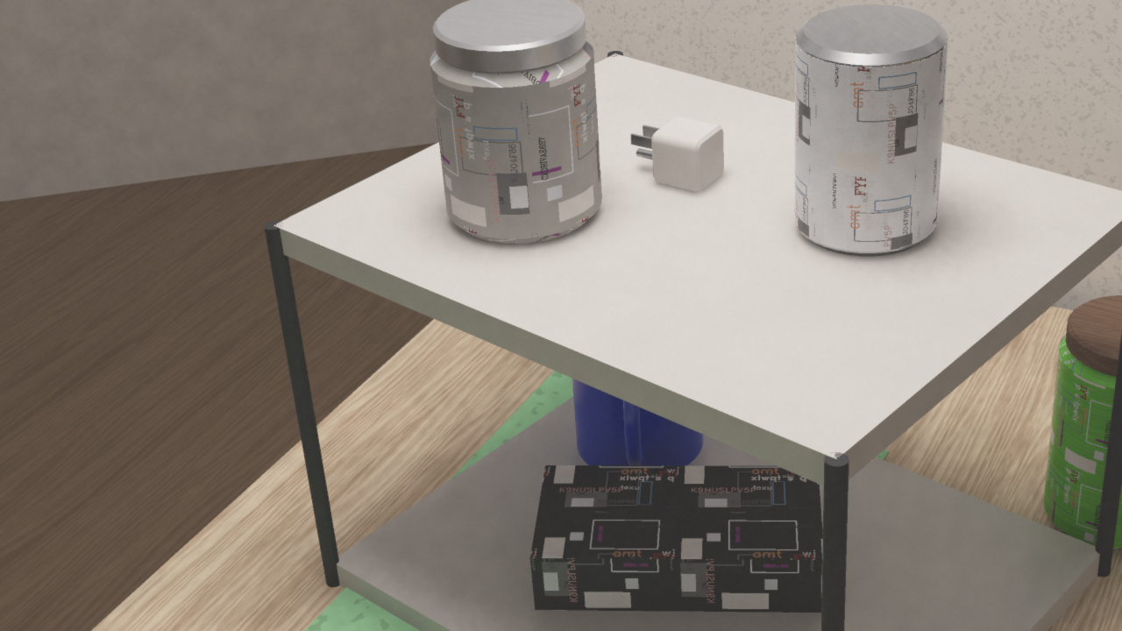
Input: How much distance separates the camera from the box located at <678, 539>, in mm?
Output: About 988 mm
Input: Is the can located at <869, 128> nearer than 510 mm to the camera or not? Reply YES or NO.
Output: NO
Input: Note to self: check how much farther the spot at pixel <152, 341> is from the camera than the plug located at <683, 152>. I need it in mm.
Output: About 2114 mm
